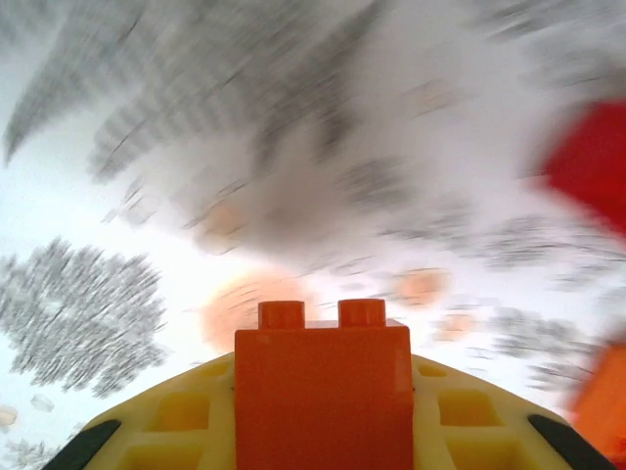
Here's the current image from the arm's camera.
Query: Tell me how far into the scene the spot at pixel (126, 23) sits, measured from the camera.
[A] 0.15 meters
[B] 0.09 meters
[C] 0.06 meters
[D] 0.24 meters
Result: B
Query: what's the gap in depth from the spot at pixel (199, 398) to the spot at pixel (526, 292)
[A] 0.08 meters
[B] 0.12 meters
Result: A
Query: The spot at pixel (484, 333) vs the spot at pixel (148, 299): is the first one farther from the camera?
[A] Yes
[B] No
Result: A
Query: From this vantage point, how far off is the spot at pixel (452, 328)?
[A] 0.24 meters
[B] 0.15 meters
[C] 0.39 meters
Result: B
